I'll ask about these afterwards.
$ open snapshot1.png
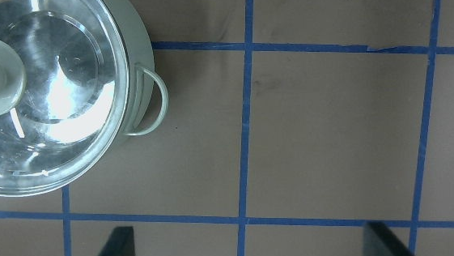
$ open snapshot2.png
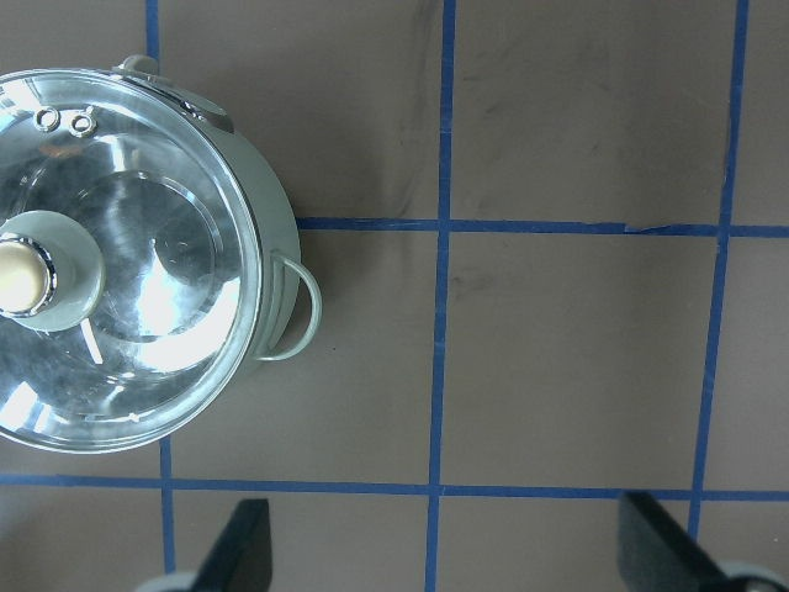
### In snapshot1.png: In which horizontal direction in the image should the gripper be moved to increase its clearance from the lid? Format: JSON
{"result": "right"}

